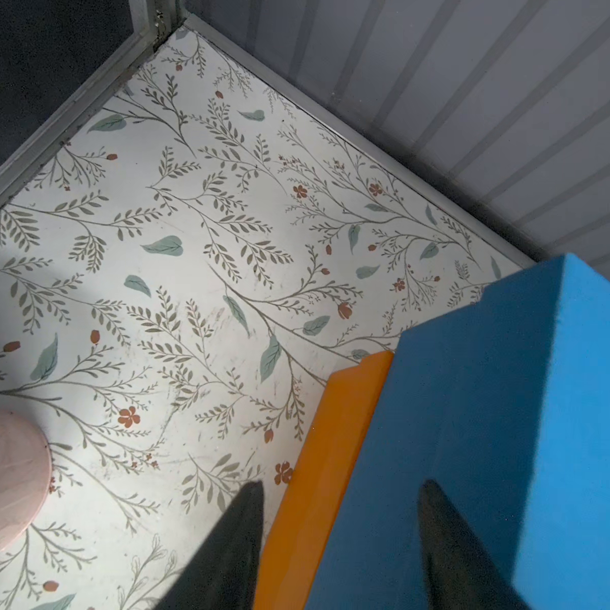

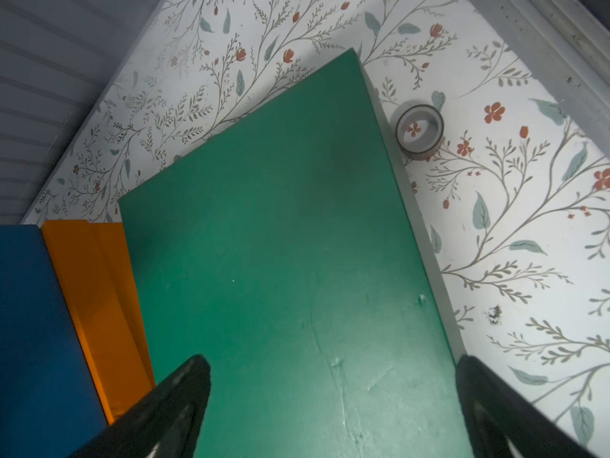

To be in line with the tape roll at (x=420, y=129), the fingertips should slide 81 millimeters to the right.
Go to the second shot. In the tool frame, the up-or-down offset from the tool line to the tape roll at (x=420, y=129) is 53 millimeters up.
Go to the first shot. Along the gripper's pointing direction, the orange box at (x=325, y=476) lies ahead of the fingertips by 85 millimeters.
